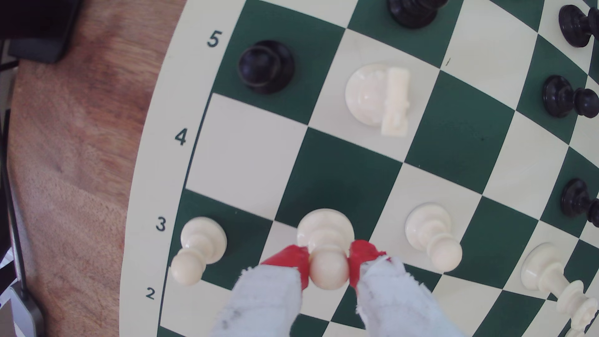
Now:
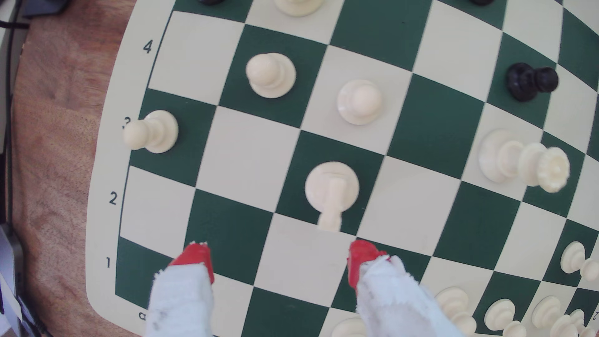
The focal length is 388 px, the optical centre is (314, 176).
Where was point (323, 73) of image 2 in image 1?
[399, 194]
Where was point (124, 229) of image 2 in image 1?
[164, 321]
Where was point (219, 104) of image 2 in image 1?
[277, 219]
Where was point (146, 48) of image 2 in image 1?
[179, 138]
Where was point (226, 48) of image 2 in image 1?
[288, 155]
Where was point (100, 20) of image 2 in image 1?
[112, 84]
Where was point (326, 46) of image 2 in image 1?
[406, 164]
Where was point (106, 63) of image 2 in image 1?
[126, 145]
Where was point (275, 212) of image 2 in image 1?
[331, 321]
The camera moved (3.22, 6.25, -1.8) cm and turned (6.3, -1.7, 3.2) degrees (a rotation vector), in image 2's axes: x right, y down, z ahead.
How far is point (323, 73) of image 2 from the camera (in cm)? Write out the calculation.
Match in image 1: (399, 194)
Lens distortion: small
Corrected for the turn = (399, 194) rotated by (-6.3, 1.7, -3.2) degrees = (414, 232)
Disparity in y = 232 - 73 = 159 px
Pixels from centre = 232 - 176 = 56 px
Depth = (focal length * move down - pixels from centre * move ahead) / disparity = (388 * 6.25 - 56 * (-1.8)) / 159 = (2425 - (-100.8)) / 159 = 2525.8 / 159 = 15.9 cm
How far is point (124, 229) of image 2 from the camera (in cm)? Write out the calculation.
Match in image 1: (164, 321)
Lens distortion: too large to triangulate
Depth by eye: about 16.7 cm
